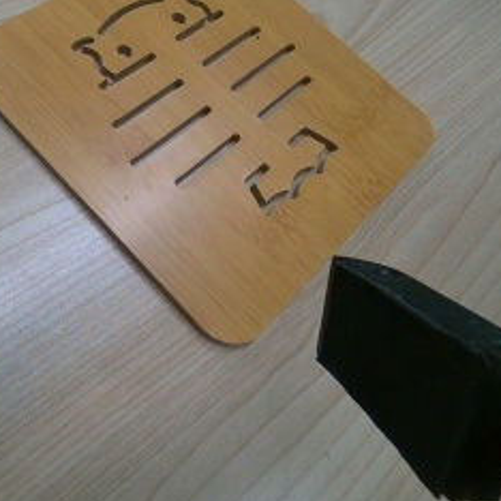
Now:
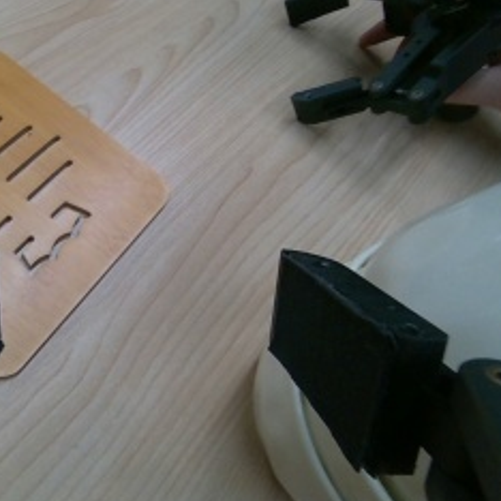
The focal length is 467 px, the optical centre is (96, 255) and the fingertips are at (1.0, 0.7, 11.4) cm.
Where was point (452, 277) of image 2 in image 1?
out of view
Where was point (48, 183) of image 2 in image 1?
[282, 100]
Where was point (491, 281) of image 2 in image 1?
out of view
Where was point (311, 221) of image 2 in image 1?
out of view
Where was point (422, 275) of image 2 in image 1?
out of view
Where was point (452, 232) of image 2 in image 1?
out of view
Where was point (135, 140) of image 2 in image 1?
[384, 64]
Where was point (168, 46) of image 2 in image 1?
out of view
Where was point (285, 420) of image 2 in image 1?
out of view
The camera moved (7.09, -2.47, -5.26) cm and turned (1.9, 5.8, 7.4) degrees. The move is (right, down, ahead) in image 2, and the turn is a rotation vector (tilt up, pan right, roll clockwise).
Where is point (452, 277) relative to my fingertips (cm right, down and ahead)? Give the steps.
Same point in image 1: out of view, so can't triangulate
Depth by eye ~ 11.9 cm
Right of the camera = (x - centre x) * depth / focal length = (452 - 96) * 11.9 / 467 = 9.1 cm
Down from the camera = (y - centre y) * depth / focal length = (277 - 255) * 11.9 / 467 = 0.6 cm
From the fingertips = (right, down, depth) - fingertips = (9.1, 0.6, 11.9) - (1.0, 0.7, 11.4) = (8.1, -0.1, 0.5) cm
Between the fingers? no
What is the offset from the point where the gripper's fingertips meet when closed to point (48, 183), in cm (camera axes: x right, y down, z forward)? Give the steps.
Same point in image 1: (282, 100)
Lens distortion: small
Without the rotation = (282, 100) rotated by (-1.9, -5.8, -7.4) degrees = (208, 103)
Parallax in x = 208 - 48 = 160 px
Pixels from centre = 208 - 96 = 112 px
Depth = (focal length * move right - pixels from centre * move ahead) / parallax = (467 * 7.09 - 112 * (-5.26)) / 160 = (3311.03 - (-589.12)) / 160 = 3900.15 / 160 = 24.4 cm
Right of the camera = (x - centre x) * depth / focal length = (48 - 96) * 24.4 / 467 = -2.5 cm
Down from the camera = (y - centre y) * depth / focal length = (183 - 255) * 24.4 / 467 = -3.8 cm
From the fingertips = (right, down, depth) - fingertips = (-2.5, -3.8, 24.4) - (1.0, 0.7, 11.4) = (-3.5, -4.5, 13.0) cm
Between the fingers? no
